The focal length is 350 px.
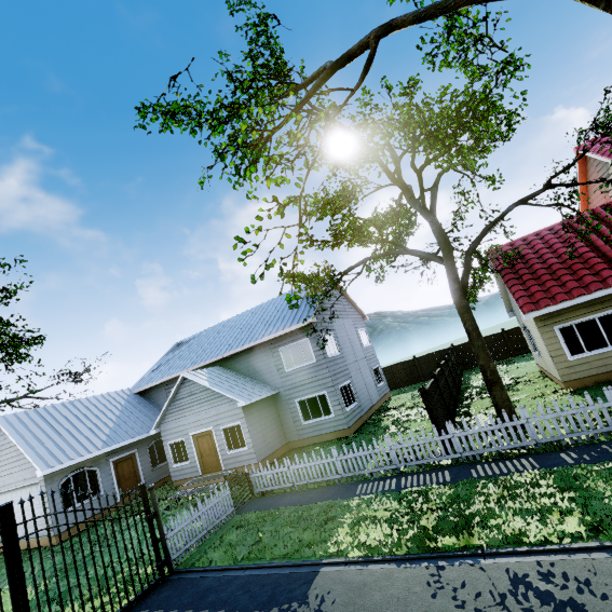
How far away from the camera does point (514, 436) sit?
989 cm

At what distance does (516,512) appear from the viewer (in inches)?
281

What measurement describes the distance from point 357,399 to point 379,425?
252 centimetres

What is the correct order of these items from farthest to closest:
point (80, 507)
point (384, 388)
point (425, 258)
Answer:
point (384, 388) → point (80, 507) → point (425, 258)

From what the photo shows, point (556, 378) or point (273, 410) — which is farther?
point (273, 410)

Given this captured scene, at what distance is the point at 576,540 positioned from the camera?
19.7 ft

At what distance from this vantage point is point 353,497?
10444mm

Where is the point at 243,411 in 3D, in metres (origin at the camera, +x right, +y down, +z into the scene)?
(-3.15, 5.29, 17.07)

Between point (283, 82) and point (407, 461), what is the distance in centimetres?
1237

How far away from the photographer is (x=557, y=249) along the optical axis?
15247 mm

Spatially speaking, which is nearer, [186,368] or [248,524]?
[248,524]

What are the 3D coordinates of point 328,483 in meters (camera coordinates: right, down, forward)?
(0.77, 6.25, 12.13)

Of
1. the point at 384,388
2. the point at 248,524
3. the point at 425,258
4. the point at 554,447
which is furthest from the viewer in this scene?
the point at 384,388

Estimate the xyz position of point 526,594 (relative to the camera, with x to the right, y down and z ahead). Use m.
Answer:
(3.28, 4.32, 5.22)

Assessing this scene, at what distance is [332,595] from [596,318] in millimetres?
13461

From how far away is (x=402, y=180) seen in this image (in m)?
15.1

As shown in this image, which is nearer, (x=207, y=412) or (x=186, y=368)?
(x=207, y=412)

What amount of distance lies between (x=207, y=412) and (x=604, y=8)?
761 inches

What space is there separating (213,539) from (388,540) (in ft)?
20.0

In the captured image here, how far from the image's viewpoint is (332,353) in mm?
19902

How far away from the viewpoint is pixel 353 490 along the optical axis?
10946 mm

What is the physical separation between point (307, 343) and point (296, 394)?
2.91 m

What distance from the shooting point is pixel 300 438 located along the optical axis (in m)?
19.0
